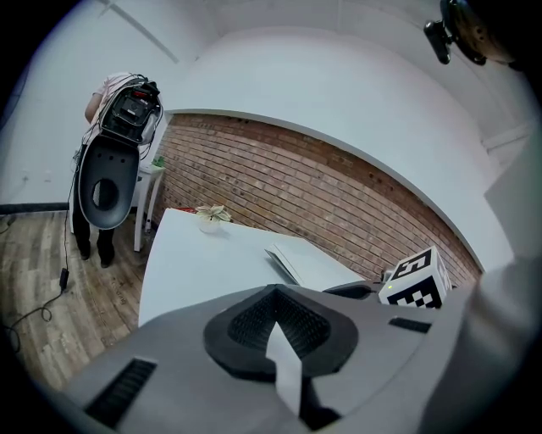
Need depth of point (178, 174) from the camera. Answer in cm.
114.1 centimeters or so.
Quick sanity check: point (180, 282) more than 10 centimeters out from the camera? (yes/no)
yes
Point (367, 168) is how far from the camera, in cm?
The camera is 75.8 centimeters from point (367, 168).
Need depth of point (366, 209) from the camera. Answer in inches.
I'd estimate 30.6 inches.
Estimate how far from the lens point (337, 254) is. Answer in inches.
Approximately 32.8 inches.
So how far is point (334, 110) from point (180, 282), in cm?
It's about 111.5 centimeters.
